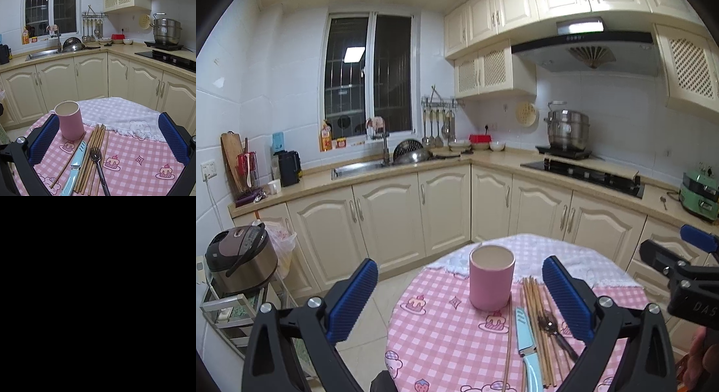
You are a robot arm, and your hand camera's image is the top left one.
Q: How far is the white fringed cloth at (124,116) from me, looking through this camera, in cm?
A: 48.1 cm
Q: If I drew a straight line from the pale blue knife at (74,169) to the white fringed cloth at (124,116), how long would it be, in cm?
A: 28.6 cm
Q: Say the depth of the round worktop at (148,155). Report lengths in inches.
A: 12.4 in
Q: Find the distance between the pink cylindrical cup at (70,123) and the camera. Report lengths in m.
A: 0.355 m
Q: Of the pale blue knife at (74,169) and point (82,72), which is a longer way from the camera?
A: Point (82,72)
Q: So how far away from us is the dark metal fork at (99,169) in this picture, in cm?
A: 29.2 cm
